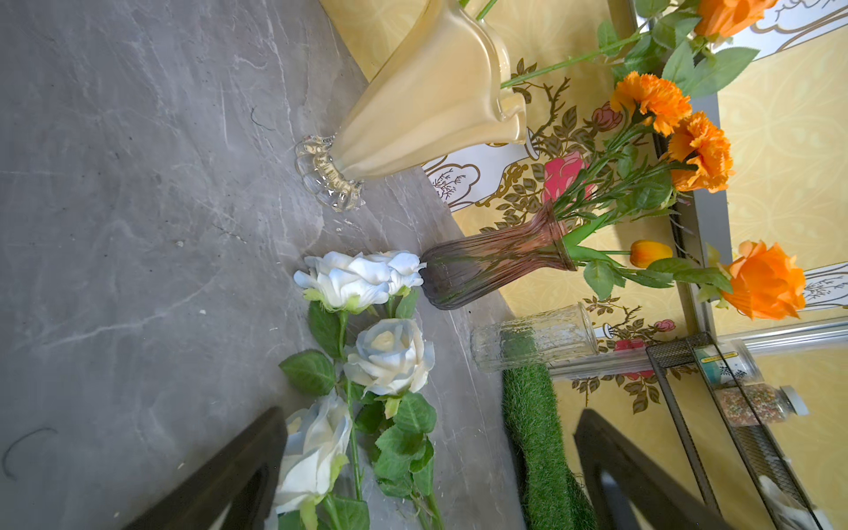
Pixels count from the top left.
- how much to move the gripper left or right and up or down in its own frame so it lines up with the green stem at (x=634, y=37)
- Right by 0.233m, up by 0.144m
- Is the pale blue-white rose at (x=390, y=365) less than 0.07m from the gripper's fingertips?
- No
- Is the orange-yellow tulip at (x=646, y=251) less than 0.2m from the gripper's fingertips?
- No
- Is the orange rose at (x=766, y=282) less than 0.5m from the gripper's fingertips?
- Yes
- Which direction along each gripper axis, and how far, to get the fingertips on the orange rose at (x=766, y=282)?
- Right by 0.300m, down by 0.049m, forward by 0.160m
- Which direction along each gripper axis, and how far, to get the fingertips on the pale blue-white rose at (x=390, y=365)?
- Left by 0.031m, down by 0.102m, forward by 0.123m
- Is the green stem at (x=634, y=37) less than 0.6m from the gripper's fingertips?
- Yes
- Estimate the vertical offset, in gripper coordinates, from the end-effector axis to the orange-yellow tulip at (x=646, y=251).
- Down by 0.074m
